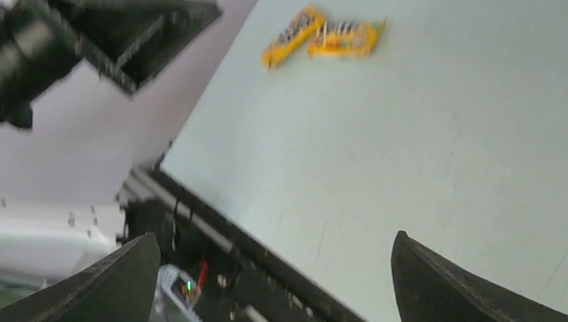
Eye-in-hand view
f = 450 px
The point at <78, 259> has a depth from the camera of 90.7 centimetres.
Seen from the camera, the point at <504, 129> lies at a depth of 50.9 centimetres.
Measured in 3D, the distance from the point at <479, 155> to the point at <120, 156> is 68.2 centimetres.
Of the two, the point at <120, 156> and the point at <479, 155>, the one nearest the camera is the point at <479, 155>.
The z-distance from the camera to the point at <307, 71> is 73.8 centimetres.
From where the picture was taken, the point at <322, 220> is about 60.7 centimetres away.
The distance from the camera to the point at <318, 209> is 61.7 centimetres.
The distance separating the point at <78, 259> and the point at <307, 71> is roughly 60.0 centimetres.
